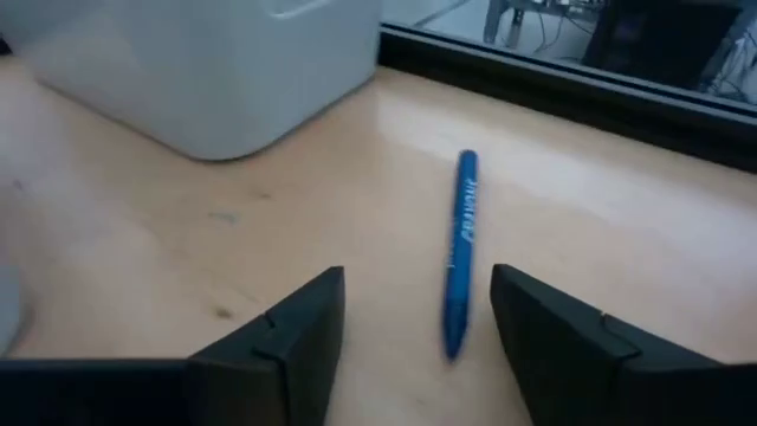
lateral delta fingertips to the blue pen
Around 0.015 metres right.
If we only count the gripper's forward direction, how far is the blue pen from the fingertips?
0.016 metres from the fingertips.
